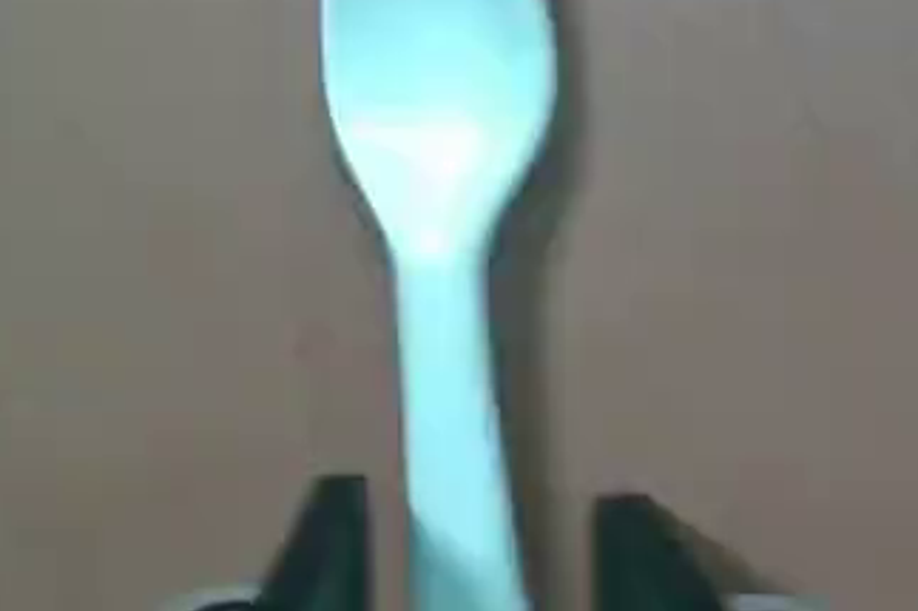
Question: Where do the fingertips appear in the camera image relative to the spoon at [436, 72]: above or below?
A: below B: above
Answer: A

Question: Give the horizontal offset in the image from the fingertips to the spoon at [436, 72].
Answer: left 0.3 inches

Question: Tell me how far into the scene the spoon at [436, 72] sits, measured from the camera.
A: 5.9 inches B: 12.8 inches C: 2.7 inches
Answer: A

